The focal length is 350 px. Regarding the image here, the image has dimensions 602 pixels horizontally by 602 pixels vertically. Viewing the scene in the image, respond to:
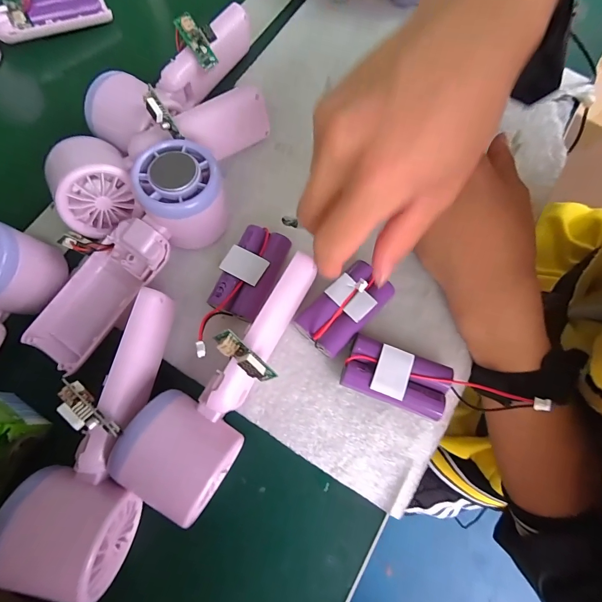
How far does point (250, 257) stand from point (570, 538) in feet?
0.925

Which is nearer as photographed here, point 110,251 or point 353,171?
point 353,171

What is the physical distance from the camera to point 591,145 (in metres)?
0.794

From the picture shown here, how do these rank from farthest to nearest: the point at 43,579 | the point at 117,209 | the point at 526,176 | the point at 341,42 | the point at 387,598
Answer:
the point at 387,598, the point at 341,42, the point at 526,176, the point at 117,209, the point at 43,579

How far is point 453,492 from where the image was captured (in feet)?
1.335

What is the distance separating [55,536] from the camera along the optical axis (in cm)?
18.4

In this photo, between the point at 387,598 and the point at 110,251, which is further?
the point at 387,598

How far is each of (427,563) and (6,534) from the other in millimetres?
940

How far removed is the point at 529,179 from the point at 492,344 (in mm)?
152

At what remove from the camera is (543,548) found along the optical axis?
244 millimetres

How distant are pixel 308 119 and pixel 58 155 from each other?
0.198 m

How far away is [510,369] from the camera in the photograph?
228 millimetres

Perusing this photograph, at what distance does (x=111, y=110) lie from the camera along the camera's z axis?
26.1cm

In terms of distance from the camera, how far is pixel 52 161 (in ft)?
0.803

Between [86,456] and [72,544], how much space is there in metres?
0.045

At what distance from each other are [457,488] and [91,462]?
1.244 ft

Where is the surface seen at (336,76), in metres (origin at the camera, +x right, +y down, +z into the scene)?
(0.032, -0.205, 0.322)

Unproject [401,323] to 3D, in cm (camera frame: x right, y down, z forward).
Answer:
(7.2, 1.6, 25.2)

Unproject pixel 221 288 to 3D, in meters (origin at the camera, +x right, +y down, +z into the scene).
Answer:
(-0.054, -0.009, 0.239)

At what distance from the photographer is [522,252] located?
21.1cm

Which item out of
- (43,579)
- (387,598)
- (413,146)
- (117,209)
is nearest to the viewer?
(413,146)

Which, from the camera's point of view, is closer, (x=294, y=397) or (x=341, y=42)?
(x=294, y=397)

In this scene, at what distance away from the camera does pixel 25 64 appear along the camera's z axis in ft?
1.194
